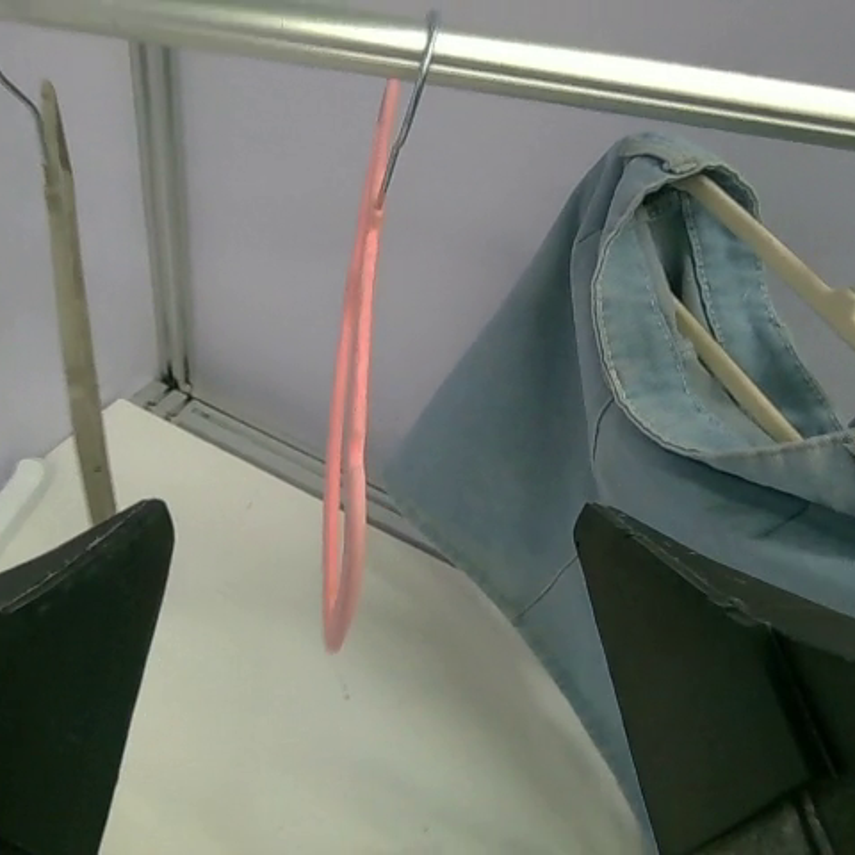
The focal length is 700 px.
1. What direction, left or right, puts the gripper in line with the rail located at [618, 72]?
right
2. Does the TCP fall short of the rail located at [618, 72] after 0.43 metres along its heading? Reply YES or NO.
NO
